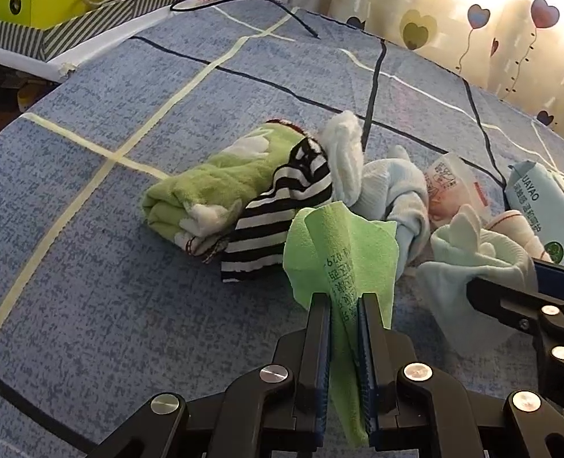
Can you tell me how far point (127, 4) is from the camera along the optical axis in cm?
34.2

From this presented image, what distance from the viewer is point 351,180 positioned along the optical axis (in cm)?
18.9

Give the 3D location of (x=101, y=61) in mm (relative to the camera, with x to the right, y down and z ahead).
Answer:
(-180, -155, 278)

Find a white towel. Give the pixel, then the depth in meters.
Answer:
[345, 150], 0.182 meters

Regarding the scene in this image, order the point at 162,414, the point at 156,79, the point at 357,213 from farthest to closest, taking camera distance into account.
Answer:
the point at 156,79 → the point at 357,213 → the point at 162,414

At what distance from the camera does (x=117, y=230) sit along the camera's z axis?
0.602ft

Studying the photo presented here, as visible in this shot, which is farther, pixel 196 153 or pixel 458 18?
pixel 458 18

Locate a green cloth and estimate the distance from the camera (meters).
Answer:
[342,254], 0.119 meters

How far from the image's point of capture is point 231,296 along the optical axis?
0.586ft

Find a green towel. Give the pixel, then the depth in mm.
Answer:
[210, 187], 170 mm

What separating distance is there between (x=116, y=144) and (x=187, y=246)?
112 mm

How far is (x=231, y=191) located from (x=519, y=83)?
2.333 feet

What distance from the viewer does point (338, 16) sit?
0.52 m

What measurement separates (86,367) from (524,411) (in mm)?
165

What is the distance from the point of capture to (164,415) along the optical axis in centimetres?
6.7

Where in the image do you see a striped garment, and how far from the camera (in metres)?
(279, 210), 0.166 metres

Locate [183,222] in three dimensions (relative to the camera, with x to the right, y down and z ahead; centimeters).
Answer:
(-4.7, -0.3, 16.5)

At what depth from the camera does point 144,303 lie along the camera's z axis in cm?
16.3

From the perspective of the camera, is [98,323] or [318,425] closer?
[318,425]

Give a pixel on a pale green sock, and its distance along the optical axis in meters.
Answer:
(463, 265), 0.162 meters

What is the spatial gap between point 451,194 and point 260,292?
143 millimetres

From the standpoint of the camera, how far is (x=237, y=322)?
17.0 cm
